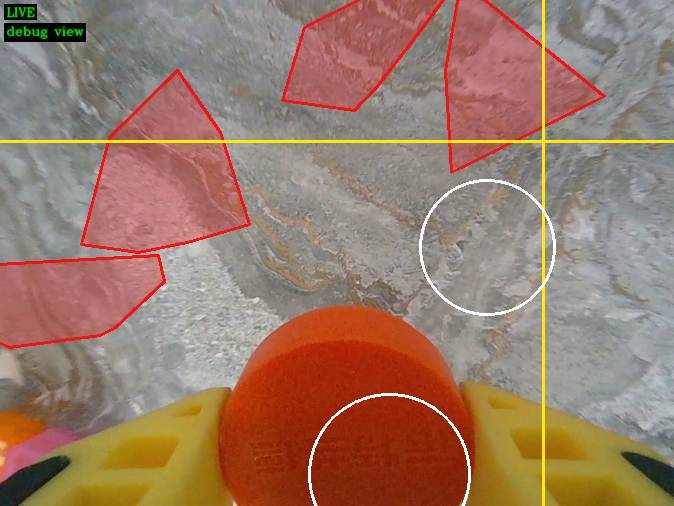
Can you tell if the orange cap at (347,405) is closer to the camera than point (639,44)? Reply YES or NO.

YES

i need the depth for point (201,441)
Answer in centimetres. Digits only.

7.4

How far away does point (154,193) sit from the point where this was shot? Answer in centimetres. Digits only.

19.8

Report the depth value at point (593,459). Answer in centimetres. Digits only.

6.4

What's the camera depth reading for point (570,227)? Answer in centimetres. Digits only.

16.9

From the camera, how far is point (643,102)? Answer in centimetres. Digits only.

16.3

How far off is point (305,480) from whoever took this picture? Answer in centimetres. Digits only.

8.1

